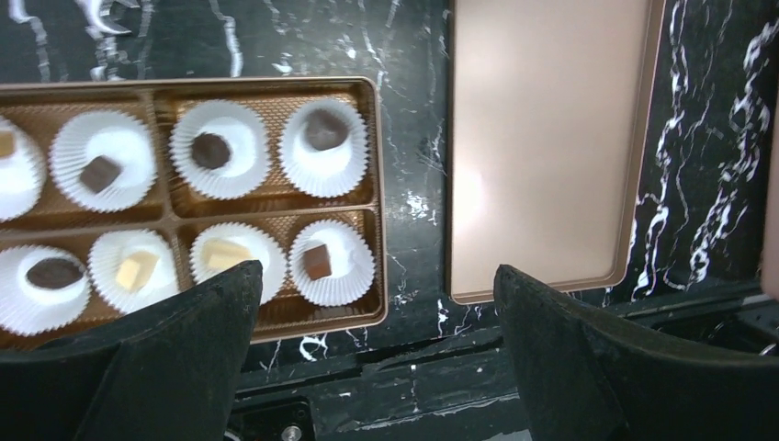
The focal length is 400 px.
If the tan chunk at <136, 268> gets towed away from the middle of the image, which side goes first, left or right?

left

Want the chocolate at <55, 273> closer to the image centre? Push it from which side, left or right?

left

